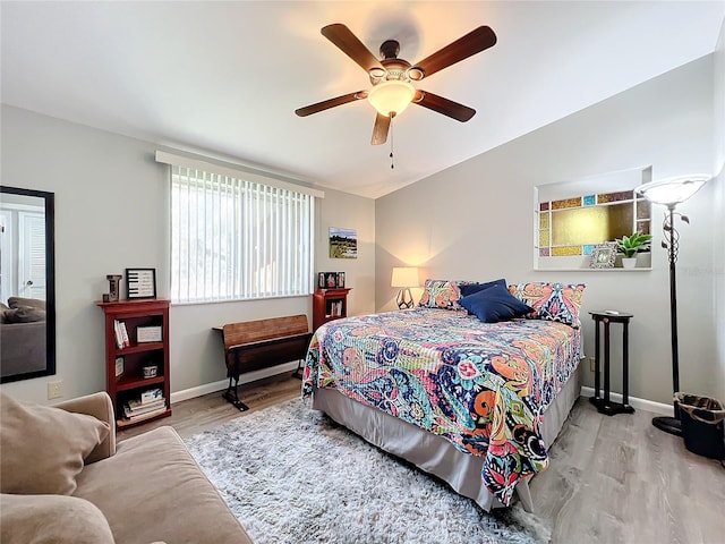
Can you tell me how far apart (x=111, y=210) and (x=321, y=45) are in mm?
2139

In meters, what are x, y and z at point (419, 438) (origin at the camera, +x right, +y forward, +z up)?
(0.34, 1.85, -0.99)

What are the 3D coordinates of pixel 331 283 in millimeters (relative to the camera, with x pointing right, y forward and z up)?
(-416, 4156, -159)

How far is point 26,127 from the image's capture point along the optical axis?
7.27 feet

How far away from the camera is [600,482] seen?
1.81 meters

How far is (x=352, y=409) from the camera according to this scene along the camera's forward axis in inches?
90.0

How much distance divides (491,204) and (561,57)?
1621 millimetres

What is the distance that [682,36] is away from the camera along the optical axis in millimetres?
2273

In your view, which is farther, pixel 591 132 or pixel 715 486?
pixel 591 132

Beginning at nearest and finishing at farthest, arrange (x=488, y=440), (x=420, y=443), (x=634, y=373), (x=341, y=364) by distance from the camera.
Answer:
(x=488, y=440), (x=420, y=443), (x=341, y=364), (x=634, y=373)

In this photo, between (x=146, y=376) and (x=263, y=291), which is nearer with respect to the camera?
(x=146, y=376)

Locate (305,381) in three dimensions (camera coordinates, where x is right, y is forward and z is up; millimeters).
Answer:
(-469, 2551, -897)

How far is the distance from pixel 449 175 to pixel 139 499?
4.16 m

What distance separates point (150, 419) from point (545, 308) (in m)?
3.51

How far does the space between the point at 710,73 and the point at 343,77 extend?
292 cm

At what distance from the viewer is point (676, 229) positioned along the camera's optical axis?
2635 millimetres

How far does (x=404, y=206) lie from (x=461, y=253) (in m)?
1.15

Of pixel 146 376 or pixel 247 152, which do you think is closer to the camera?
pixel 146 376

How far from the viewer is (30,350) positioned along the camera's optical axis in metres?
2.23

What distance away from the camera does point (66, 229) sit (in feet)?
7.79

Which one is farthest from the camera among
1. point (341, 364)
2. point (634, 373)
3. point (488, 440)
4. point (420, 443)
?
point (634, 373)

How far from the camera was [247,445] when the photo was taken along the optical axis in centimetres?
217

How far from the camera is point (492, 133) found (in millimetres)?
3322
